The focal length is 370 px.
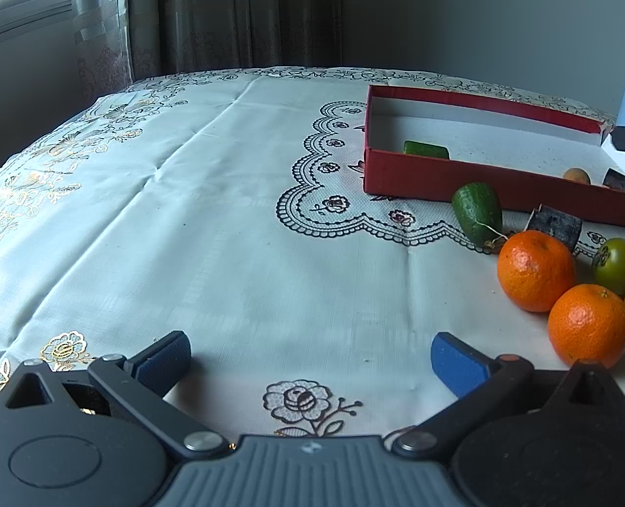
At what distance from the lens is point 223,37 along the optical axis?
0.772m

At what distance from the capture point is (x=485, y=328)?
0.162 metres

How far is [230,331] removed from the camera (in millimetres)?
165

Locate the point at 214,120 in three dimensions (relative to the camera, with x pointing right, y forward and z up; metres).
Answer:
(-0.112, 0.390, 0.152)

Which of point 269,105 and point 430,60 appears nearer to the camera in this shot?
point 269,105

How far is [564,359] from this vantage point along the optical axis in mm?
135

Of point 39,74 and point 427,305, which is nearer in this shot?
point 427,305

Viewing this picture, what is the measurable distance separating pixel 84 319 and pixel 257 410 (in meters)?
0.108

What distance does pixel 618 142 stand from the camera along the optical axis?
31.4 centimetres

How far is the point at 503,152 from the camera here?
0.316 meters

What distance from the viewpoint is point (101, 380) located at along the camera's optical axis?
0.259ft

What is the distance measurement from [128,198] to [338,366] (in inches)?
8.29

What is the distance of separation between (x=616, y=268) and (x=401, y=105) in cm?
28.8

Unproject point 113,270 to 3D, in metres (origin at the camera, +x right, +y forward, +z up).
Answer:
(-0.119, 0.196, -0.010)

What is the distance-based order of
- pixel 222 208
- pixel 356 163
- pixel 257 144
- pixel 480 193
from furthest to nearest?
pixel 257 144 → pixel 356 163 → pixel 222 208 → pixel 480 193

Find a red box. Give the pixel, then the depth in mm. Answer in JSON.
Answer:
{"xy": [508, 185], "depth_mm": 224}

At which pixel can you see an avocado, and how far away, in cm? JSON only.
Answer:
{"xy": [477, 212], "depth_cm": 20.2}

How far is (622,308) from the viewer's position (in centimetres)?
12.0

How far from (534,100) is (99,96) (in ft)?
2.902
